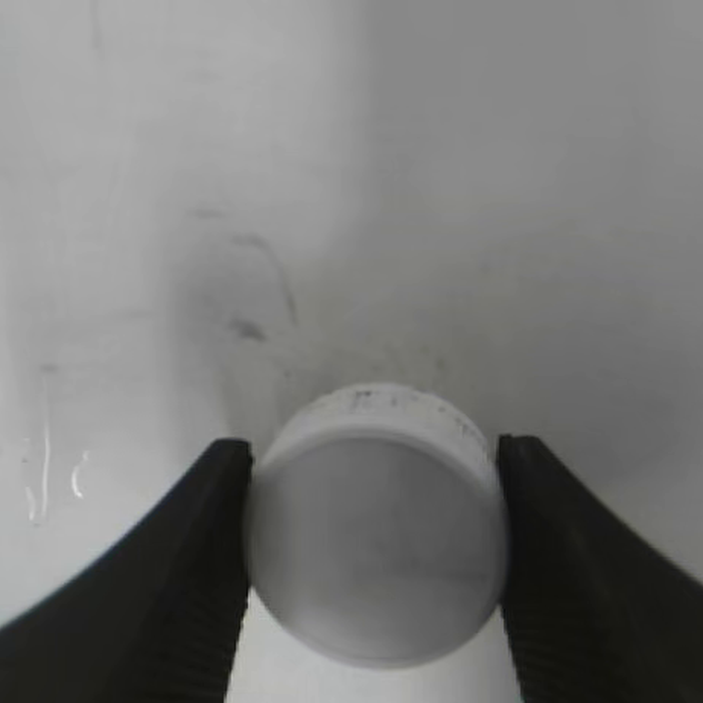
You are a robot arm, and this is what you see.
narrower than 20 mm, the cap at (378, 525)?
No.
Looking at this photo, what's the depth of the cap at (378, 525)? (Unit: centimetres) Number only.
10.6
